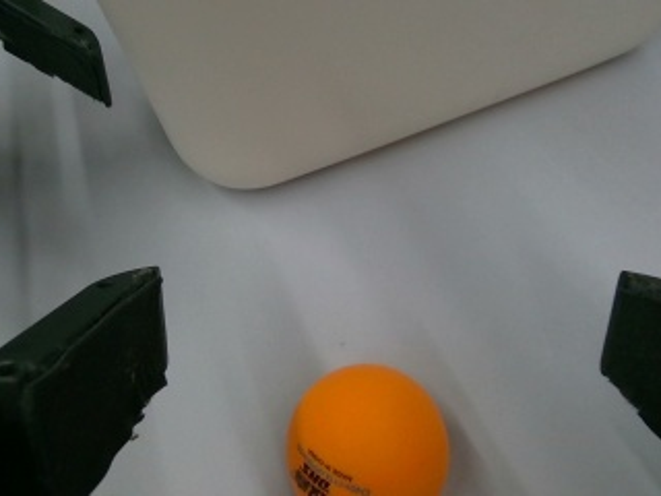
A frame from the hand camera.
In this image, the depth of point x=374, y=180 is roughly 0.190 m.
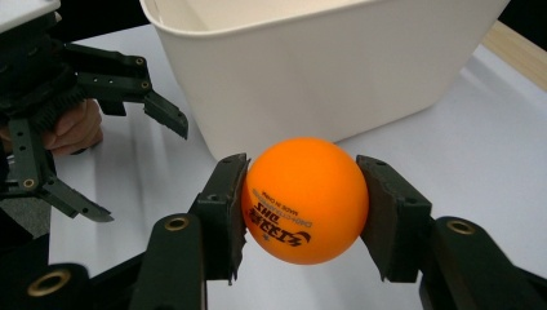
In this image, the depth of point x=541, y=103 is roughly 0.297 m.
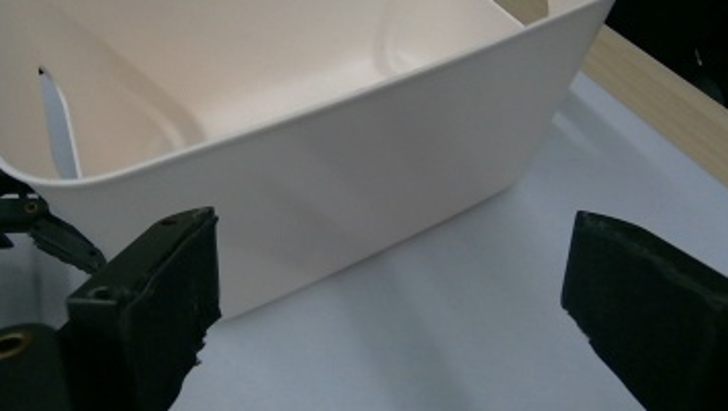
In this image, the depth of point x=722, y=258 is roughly 0.280 m.
